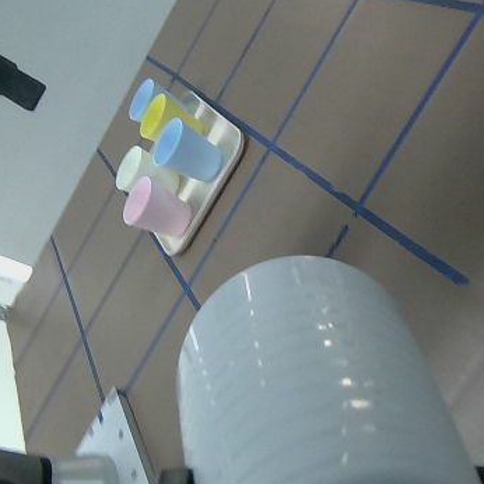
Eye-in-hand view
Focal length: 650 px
Length of the cup at column 153, row 209?
(1) 10 centimetres
(2) 35 centimetres
(3) 66 centimetres
(4) 19 centimetres
1
Does a 13 centimetres opening suffice to grasp the cup at column 153, row 209 across its width?
(1) No
(2) Yes
2
What is the depth value of the cup at column 153, row 209?
(1) 96 centimetres
(2) 204 centimetres
(3) 45 centimetres
1
